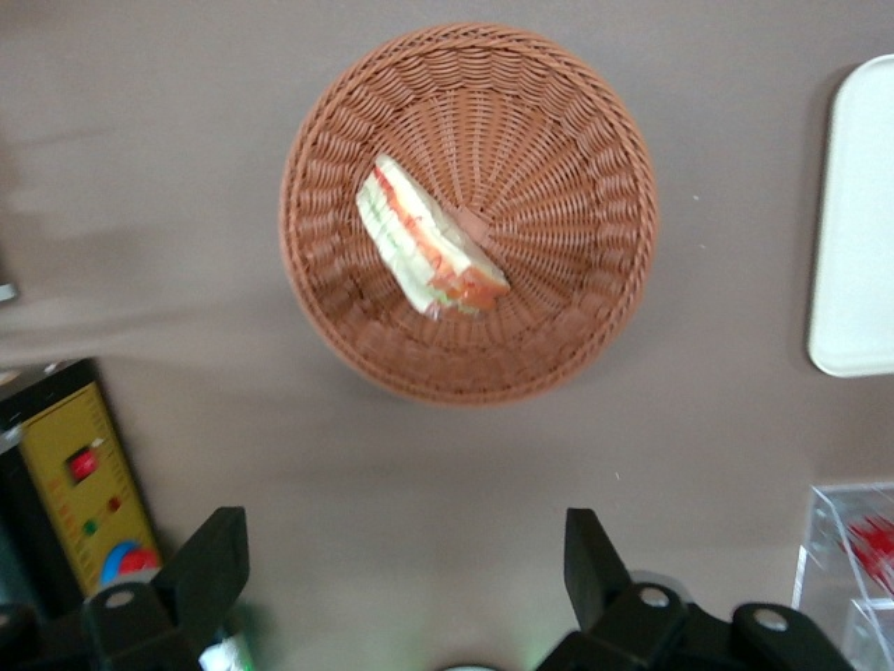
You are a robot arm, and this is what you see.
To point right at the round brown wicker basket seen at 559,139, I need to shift 10.2 centimetres to the right and 16.9 centimetres up.
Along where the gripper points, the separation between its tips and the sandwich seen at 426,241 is 22.6 centimetres.
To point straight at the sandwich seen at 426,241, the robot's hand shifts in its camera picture up.
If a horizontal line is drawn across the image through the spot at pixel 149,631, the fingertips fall above it.
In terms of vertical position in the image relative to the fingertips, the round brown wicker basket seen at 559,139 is further up.
